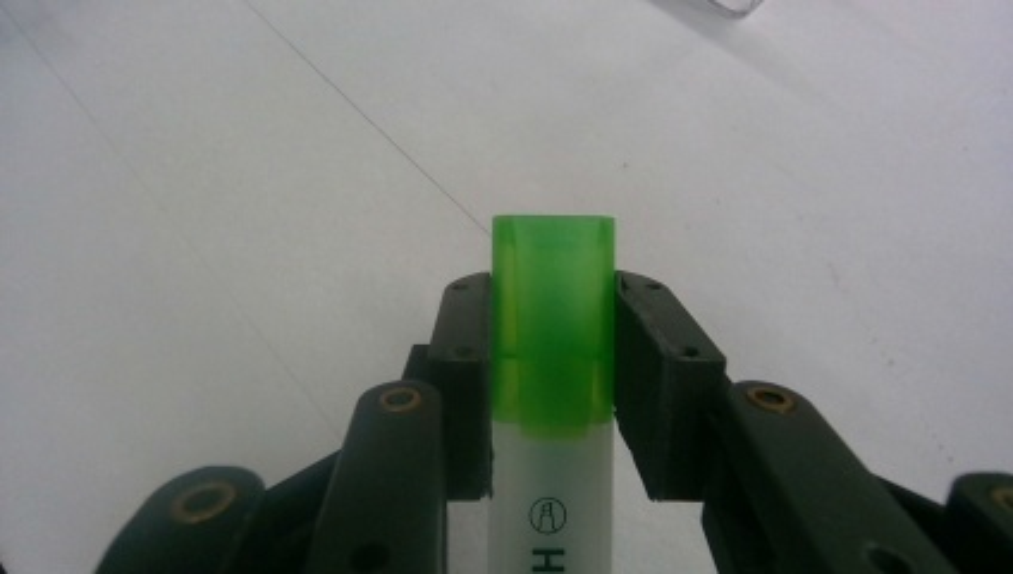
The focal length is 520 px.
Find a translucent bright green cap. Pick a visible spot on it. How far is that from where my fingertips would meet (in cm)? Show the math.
Where the fingertips would meet: at (546, 316), depth ≈ 11.2 cm
Translucent bright green cap: at (553, 252), depth ≈ 8.9 cm
Forward = object depth - fingertip depth = 8.9 - 11.2 = -2.3 cm
Right of the fingertips ≈ -0.1 cm
Down from the fingertips ≈ -1.2 cm
Total distance = √(forward² + right² + down²) = √((-2.3)² + (-0.1)² + (-1.2)²) = 2.6 cm
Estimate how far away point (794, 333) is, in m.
0.195
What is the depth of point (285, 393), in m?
0.191
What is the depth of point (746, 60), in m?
0.239
